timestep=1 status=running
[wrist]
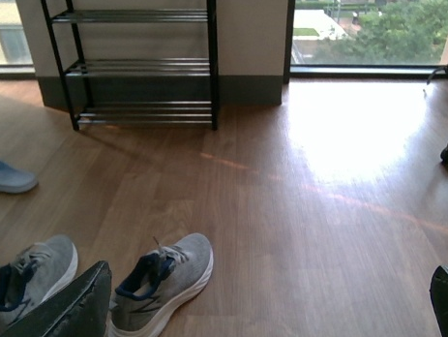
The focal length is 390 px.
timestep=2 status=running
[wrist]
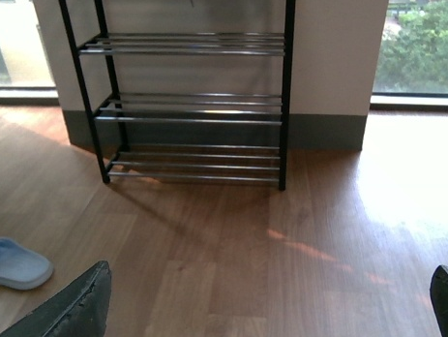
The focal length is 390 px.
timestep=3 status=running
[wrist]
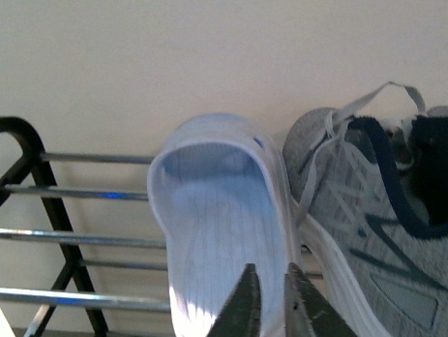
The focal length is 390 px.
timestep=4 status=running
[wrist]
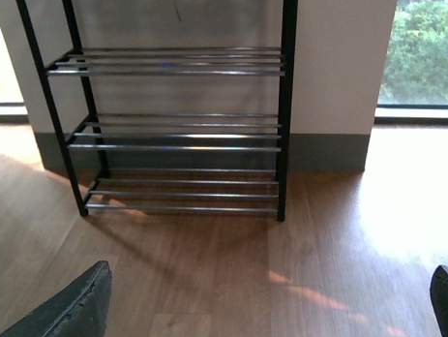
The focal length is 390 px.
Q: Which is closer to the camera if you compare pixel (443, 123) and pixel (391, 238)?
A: pixel (391, 238)
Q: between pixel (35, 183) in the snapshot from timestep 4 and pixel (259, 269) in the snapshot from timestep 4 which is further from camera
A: pixel (35, 183) in the snapshot from timestep 4
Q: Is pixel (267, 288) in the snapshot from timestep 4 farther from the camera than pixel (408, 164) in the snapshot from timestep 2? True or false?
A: false
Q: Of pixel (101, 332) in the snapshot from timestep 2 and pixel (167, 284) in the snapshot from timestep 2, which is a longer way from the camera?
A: pixel (167, 284) in the snapshot from timestep 2
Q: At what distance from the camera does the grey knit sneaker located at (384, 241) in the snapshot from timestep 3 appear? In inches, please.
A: 6.1 in
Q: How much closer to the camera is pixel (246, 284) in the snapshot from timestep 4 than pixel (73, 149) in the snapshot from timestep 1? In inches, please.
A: 19.8 in
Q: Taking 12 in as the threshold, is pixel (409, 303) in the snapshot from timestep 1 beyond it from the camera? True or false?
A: true
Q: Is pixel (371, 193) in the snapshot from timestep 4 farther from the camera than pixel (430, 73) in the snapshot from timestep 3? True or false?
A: true
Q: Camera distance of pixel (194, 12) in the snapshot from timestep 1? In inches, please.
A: 51.9 in
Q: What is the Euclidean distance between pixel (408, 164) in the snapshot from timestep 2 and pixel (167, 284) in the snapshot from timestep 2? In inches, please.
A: 29.6 in
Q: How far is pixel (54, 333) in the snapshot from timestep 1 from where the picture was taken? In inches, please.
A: 2.8 in
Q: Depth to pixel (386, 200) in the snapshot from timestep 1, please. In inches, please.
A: 38.2 in
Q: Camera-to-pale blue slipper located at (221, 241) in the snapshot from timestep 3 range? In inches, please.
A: 8.8 in
